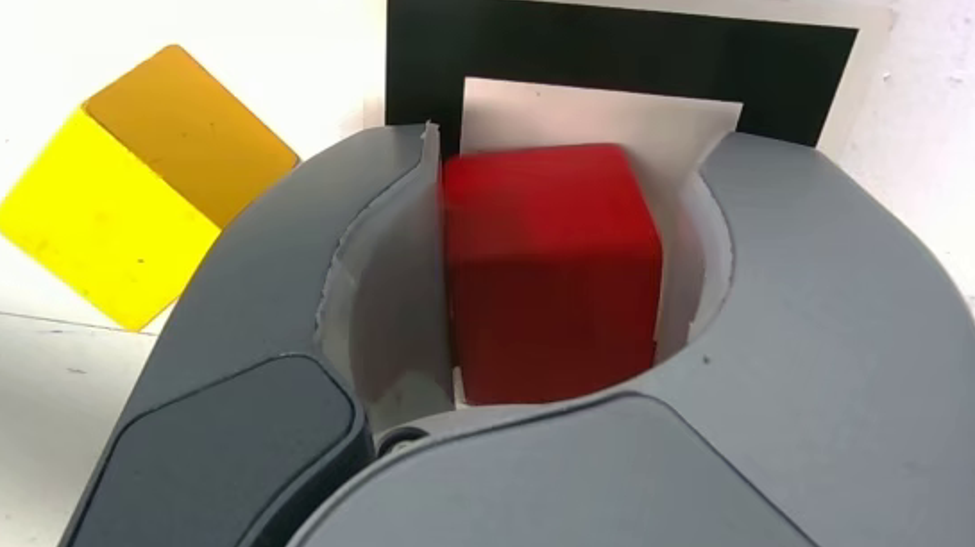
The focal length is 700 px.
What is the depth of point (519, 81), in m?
0.156
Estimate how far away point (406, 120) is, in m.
0.164
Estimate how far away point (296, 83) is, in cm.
16.3
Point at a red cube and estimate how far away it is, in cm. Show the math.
Position in the image: (551, 233)
Opposite edges: (449, 283), (660, 264)
Span in pixels = sqrt((660 - 449)**2 + (283 - 264)**2) = 212 px
Physical span ~ 3.7 cm
Depth = focal length * physical span / span in pixels = 700 * 3.7 / 212 = 12.2 cm
